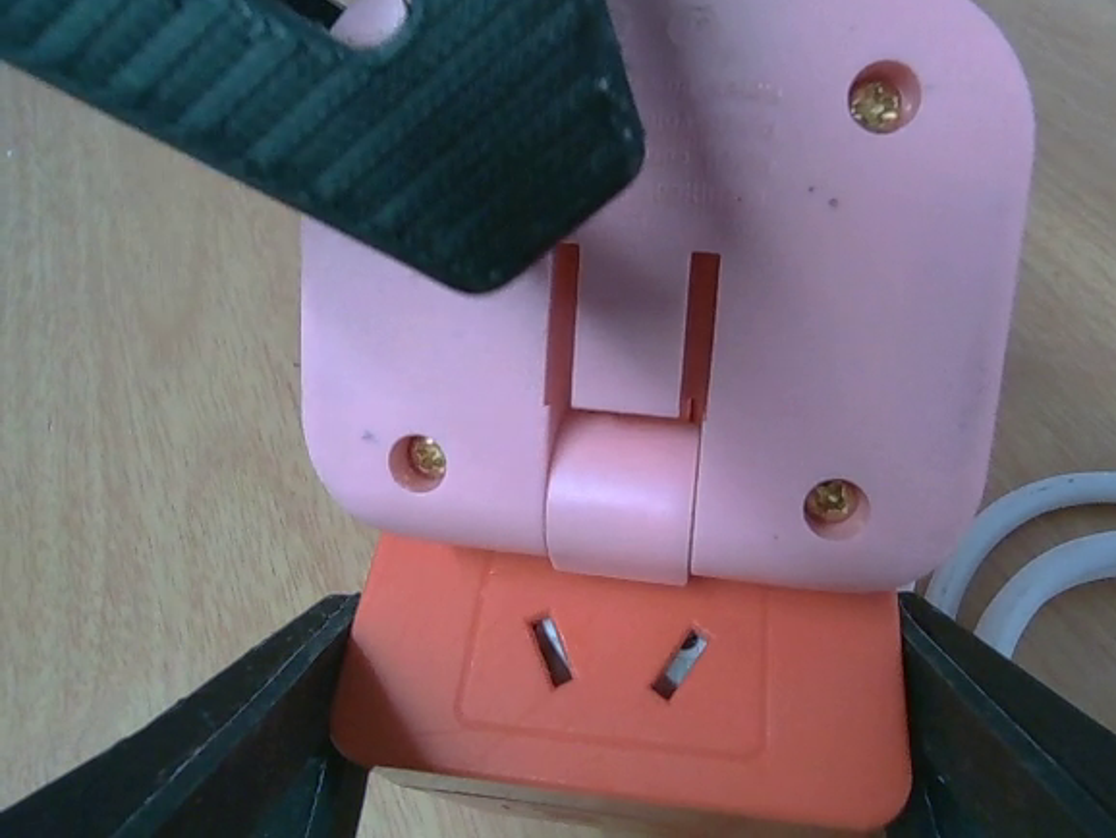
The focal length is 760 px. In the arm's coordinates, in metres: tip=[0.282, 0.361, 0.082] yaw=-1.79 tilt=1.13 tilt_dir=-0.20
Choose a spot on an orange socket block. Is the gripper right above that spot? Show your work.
Orange socket block: pixel (618, 703)
Going straight down, the gripper lands at: (617, 638)
Error right in the image ≈ 0.002 m
Error up in the image ≈ -0.013 m
Image right, in the arm's axes = (cos(yaw), sin(yaw)) = (cos(-1.79), sin(-1.79)) = (-0.217, -0.976)
Image up, in the arm's axes = (-sin(yaw), cos(yaw)) = (0.976, -0.217)
Move = error right × image right + error up × image up = 0.002 × (-0.217, -0.976) + (-0.013) × (0.976, -0.217) = (-0.013, 0.001) m
Target = tip + move = (0.282, 0.361) + (-0.013, 0.001) = (0.269, 0.362) m
Distance to move = √((-0.013)² + 0.001²) = 0.013 m
Lined up (within 0.02 m)? 0.013 < 0.02, so yes
